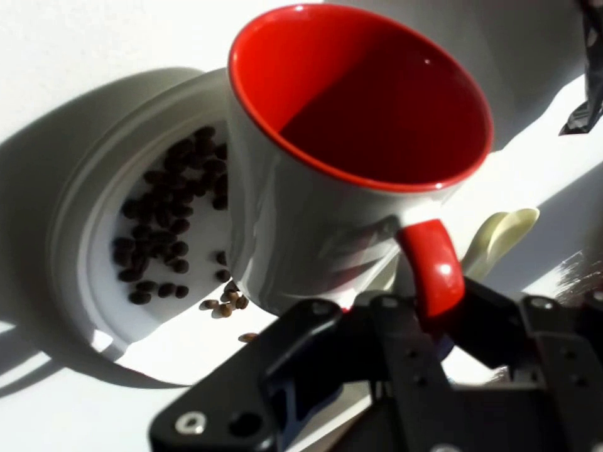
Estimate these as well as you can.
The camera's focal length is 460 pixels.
[INFO] point 598,127 depth: 33.4 cm.
[INFO] point 168,127 depth (from camera): 21.2 cm.
[INFO] distance from point 26,236 to point 142,161: 7.2 cm.
